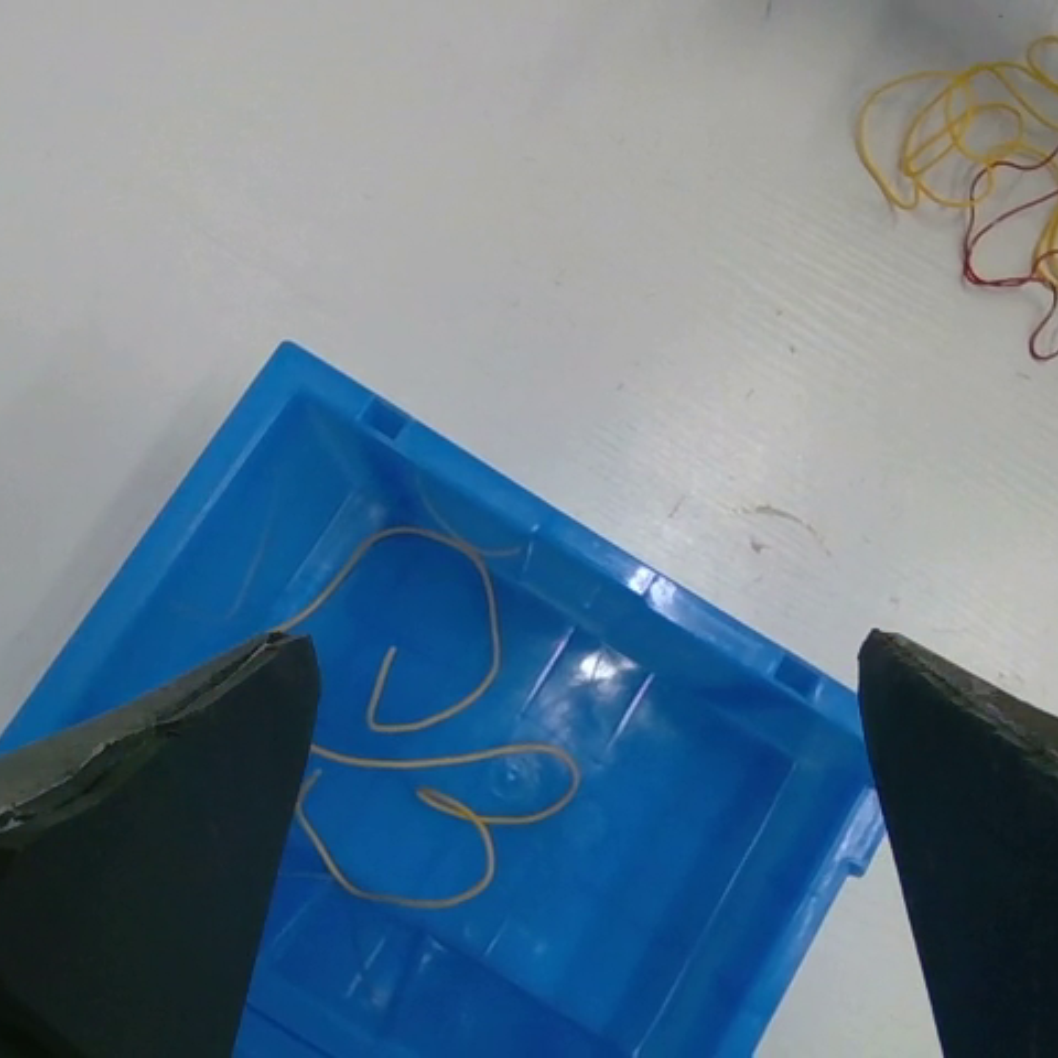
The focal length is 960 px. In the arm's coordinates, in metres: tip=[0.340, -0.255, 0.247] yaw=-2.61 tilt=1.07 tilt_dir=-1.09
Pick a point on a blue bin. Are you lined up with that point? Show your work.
Blue bin: at (624, 948)
Going straight down, the gripper lands at: (538, 698)
Offset right in the image ≈ 0.035 m
Offset up in the image ≈ -0.091 m
Image right, in the arm's axes = (cos(yaw), sin(yaw)) = (cos(-2.61), sin(-2.61)) = (-0.862, -0.507)
Image up, in the arm's axes = (-sin(yaw), cos(yaw)) = (0.507, -0.862)
Move = offset right × image right + offset up × image up = 0.035 × (-0.862, -0.507) + (-0.091) × (0.507, -0.862) = (-0.076, 0.061) m
Target = tip + move = (0.340, -0.255) + (-0.076, 0.061) = (0.264, -0.194) m
Length of the move = √((-0.076)² + 0.061²) = 0.097 m
Lined up (within 0.02 m)? 0.097 ≥ 0.02, so no
